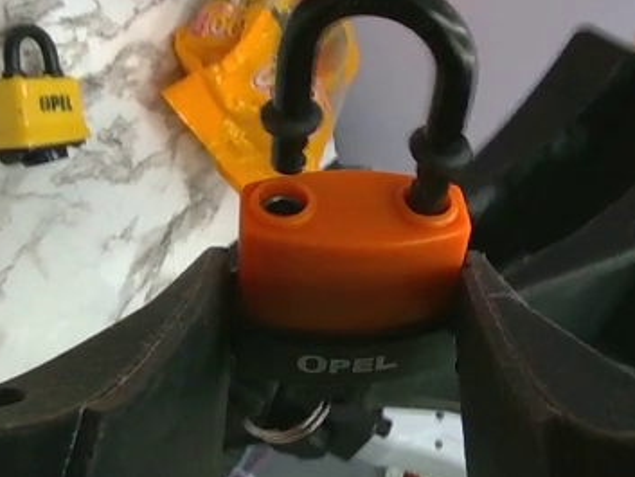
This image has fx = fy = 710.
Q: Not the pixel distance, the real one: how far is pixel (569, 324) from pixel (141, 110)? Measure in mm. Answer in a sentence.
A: Between pixel (569, 324) and pixel (141, 110), the distance is 353 mm.
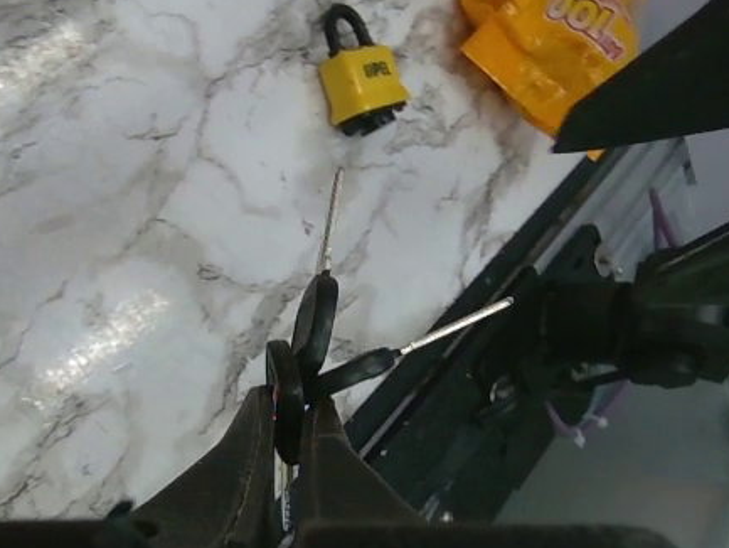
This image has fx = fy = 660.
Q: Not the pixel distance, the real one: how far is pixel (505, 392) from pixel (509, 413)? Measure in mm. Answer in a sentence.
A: Between pixel (505, 392) and pixel (509, 413), the distance is 19 mm.
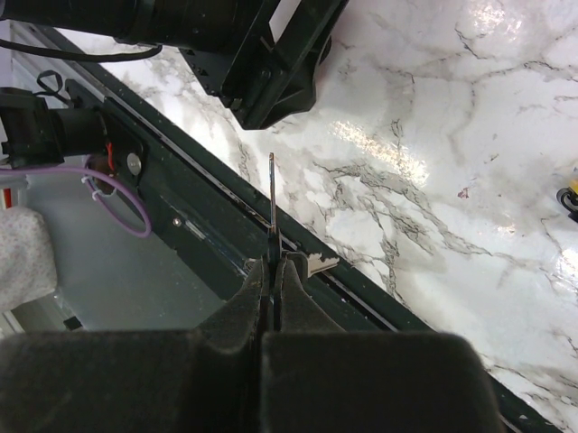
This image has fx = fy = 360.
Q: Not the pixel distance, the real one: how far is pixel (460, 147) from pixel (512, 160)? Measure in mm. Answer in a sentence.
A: Between pixel (460, 147) and pixel (512, 160), the distance is 34 mm.
